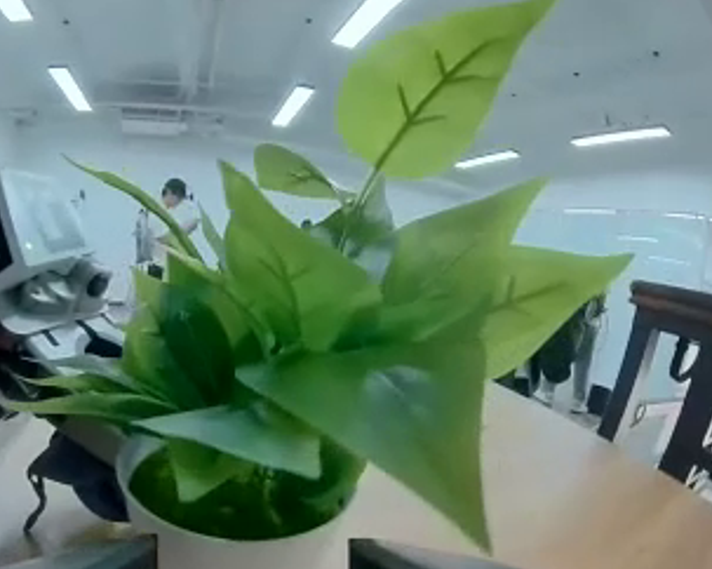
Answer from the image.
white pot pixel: (238, 567)
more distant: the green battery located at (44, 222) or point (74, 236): not in this picture
